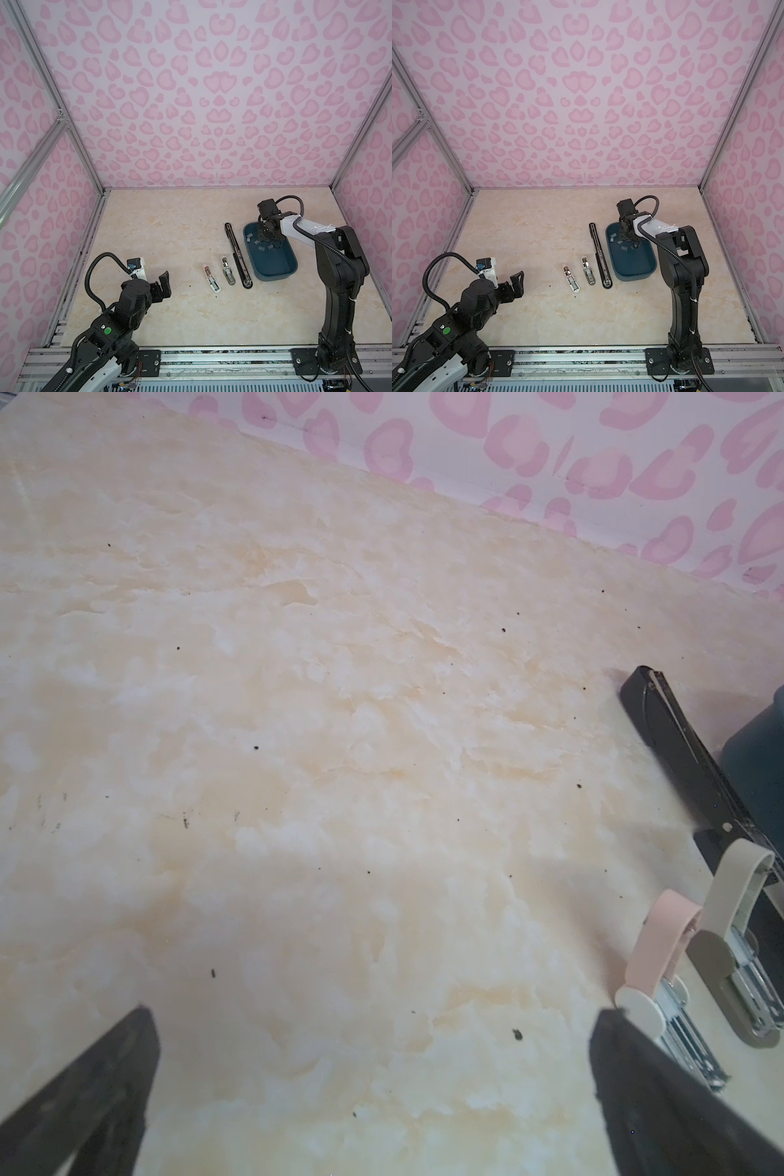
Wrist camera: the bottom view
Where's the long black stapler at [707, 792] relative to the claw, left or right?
Right.
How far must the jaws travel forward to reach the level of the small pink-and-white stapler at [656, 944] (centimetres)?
Roughly 9.9 centimetres.
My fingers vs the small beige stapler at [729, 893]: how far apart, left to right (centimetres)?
Right: 21.0 centimetres.
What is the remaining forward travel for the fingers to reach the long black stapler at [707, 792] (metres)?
Roughly 0.223 metres.
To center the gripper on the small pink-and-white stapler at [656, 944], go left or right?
Right.
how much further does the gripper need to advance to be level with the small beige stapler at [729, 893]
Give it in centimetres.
Roughly 13.5 centimetres.
